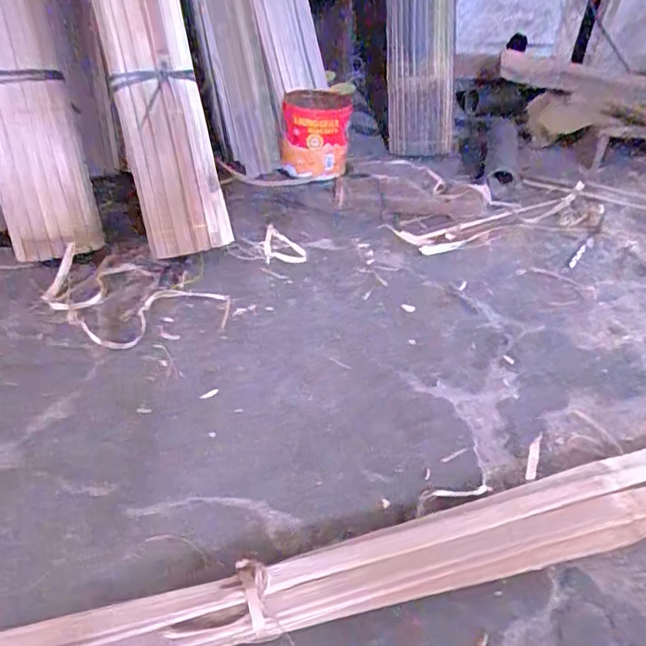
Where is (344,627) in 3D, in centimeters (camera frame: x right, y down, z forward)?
(1.9, 27.1, 50.8)

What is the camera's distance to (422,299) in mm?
923

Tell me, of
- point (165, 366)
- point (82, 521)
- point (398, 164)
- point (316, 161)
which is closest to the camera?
point (82, 521)

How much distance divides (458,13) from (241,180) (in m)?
0.631

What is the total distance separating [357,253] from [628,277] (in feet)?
1.550

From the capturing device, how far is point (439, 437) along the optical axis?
702mm

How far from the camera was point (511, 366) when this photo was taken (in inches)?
31.76

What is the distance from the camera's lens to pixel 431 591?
53.6 cm

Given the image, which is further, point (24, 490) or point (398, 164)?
point (398, 164)

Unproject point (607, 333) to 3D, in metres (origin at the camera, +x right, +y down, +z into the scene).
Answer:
(0.437, 0.016, 0.878)

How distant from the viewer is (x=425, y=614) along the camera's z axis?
522 mm

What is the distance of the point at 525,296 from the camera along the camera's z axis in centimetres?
93.3

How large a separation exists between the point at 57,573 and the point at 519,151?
50.26 inches

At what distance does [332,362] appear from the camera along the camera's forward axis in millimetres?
808

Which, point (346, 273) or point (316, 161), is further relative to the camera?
point (316, 161)

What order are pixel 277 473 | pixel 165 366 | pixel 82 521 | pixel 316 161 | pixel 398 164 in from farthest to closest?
pixel 398 164 → pixel 316 161 → pixel 165 366 → pixel 277 473 → pixel 82 521

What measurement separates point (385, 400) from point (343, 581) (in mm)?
273

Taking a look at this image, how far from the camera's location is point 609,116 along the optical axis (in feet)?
4.410

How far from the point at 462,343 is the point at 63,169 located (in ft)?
2.593

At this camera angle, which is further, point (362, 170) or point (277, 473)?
point (362, 170)

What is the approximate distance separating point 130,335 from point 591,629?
64.6 centimetres

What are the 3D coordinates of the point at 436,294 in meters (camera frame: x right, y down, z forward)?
(0.187, -0.046, 0.940)

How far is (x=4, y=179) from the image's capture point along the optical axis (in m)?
1.022
